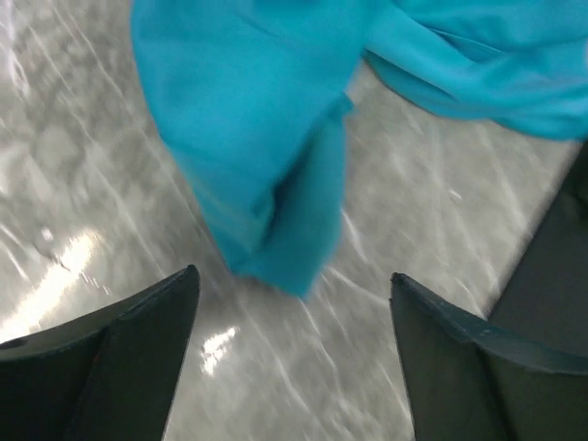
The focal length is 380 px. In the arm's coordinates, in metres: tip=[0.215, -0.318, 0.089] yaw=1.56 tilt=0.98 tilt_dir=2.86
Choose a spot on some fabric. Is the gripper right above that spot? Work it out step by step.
Fabric: pixel (244, 78)
Where the gripper would land: (258, 272)
Gap right in the picture: about -0.015 m
Gap up in the picture: about 0.093 m
Picture right, in the arm's axes = (cos(yaw), sin(yaw)) = (cos(1.56), sin(1.56)) = (0.011, 1.000)
Picture up, in the arm's axes = (-sin(yaw), cos(yaw)) = (-1.000, 0.011)
Move = gap right * picture right + gap up * picture up = -0.015 * (0.011, 1.000) + 0.093 * (-1.000, 0.011) = (-0.093, -0.014) m
Target = tip + move = (0.215, -0.318) + (-0.093, -0.014) = (0.122, -0.332) m
Distance to move = sqrt((-0.093)^2 + (-0.014)^2) = 0.094 m
Lined up (within 0.02 m)? 0.094 >= 0.02, so no
